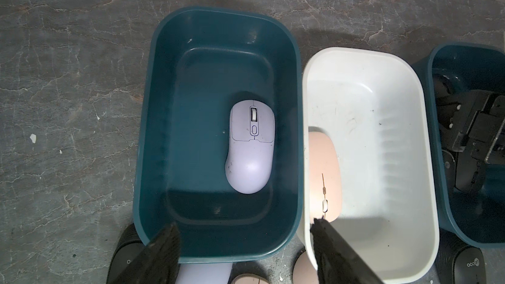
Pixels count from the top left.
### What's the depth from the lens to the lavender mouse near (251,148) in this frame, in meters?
0.238

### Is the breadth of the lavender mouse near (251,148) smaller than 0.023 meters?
Nope.

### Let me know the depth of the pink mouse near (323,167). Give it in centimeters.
26.0

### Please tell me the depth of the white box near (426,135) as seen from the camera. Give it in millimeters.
245

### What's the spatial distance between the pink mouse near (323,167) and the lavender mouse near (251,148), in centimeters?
9.9

